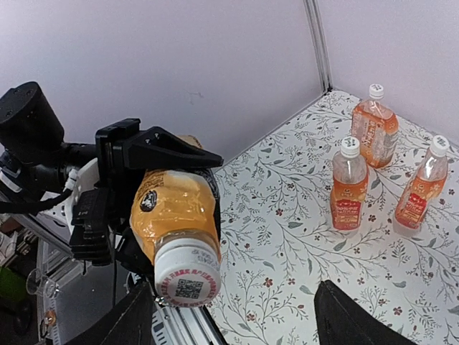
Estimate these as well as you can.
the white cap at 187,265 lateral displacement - Left by 0.019 m
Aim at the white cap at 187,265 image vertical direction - Up
